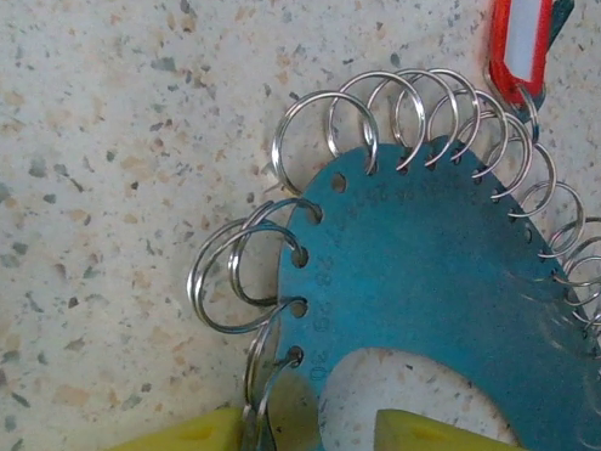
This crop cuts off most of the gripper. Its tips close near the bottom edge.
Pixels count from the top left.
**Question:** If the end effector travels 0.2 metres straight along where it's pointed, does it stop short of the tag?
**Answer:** Nope.

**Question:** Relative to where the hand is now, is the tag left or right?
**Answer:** Right.

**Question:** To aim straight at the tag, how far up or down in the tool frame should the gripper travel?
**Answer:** 0.070 metres up.

